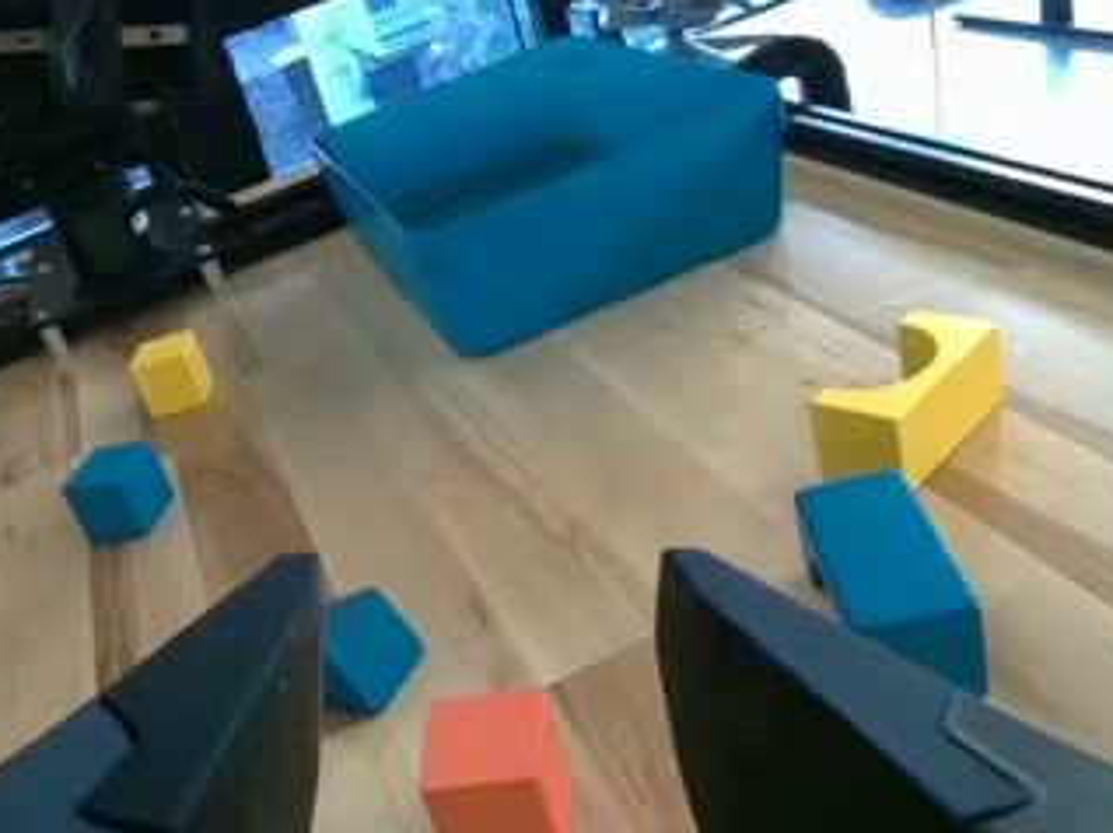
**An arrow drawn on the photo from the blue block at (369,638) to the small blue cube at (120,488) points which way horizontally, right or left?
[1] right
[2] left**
2

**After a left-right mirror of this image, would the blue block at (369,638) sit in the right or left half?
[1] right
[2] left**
1

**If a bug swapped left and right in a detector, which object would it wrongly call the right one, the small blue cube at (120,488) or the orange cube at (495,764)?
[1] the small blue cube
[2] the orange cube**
1

